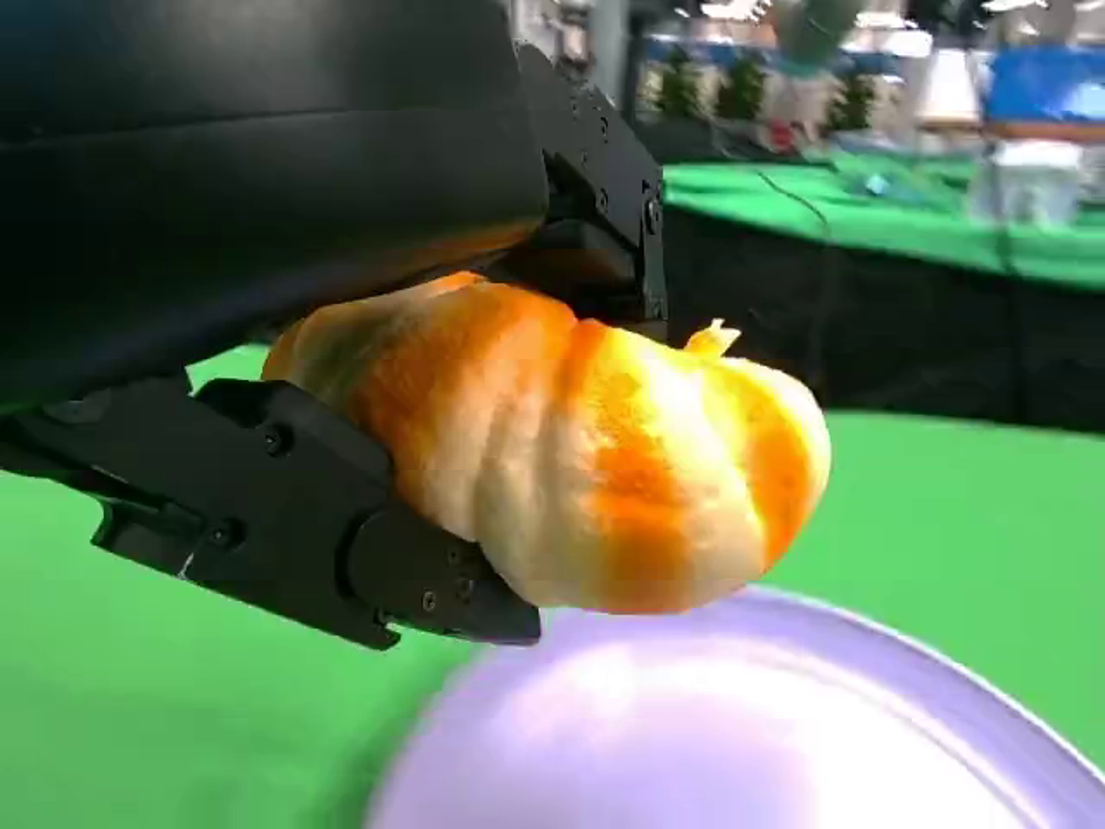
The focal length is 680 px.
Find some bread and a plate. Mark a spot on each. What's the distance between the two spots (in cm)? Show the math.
Bread: at (587, 468), depth: about 9.7 cm
Plate: at (777, 727), depth: about 20.3 cm
Offset in the image plane: about 10.6 cm
Depth offset = 20.3 - 9.7 = 10.6 cm
Total distance = sqrt(offset in the image plane^2 + depth offset^2) = sqrt(10.6^2 + 10.6^2) = 15.0 cm
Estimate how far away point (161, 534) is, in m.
0.076
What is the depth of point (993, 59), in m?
0.660
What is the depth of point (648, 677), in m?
0.217
